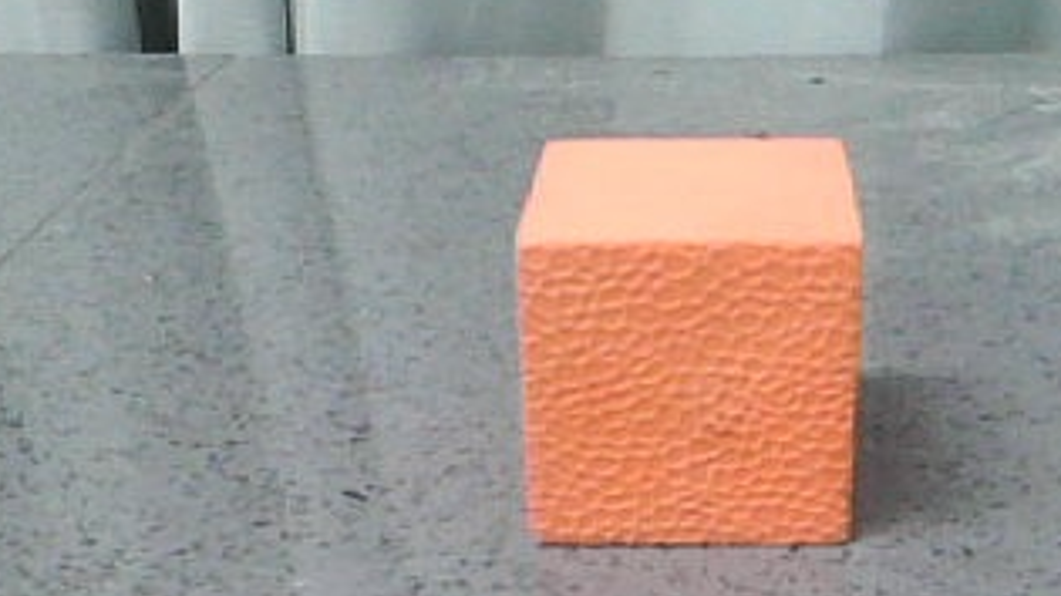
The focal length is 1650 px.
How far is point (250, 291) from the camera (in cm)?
43.0
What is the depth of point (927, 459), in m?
0.343
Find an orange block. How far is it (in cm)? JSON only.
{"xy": [688, 267], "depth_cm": 28.5}
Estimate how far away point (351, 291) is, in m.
0.430
